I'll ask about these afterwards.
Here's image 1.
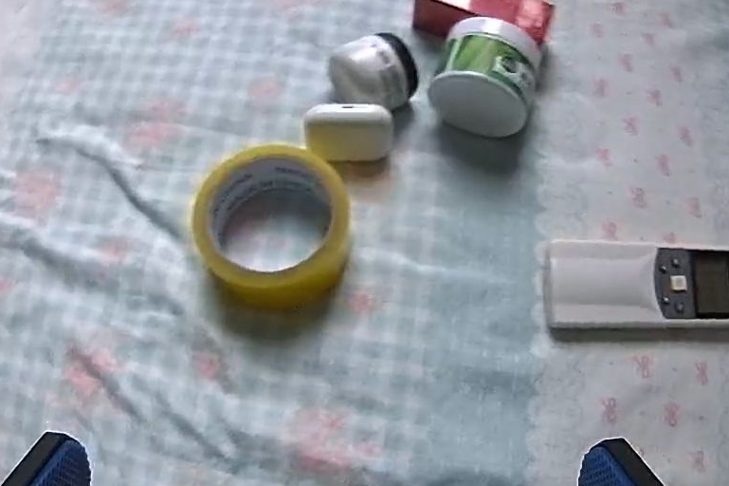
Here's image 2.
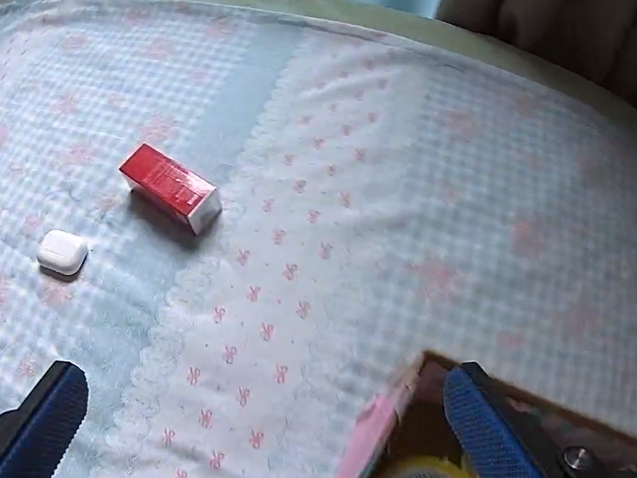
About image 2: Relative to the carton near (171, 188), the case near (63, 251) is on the left in the image.
